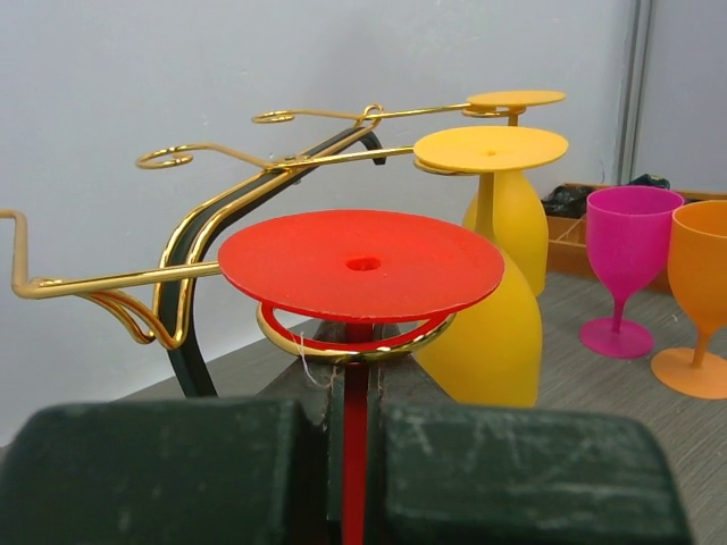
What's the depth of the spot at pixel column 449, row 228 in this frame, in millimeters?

141 millimeters

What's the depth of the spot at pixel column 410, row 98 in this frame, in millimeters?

634 millimeters

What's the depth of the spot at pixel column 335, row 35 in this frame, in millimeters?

557 millimeters

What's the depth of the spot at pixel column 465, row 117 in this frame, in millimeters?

689 millimeters

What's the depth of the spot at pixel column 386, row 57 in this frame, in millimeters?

598 millimeters

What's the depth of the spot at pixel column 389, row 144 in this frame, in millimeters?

643 millimeters

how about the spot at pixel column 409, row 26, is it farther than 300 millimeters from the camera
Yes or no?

Yes

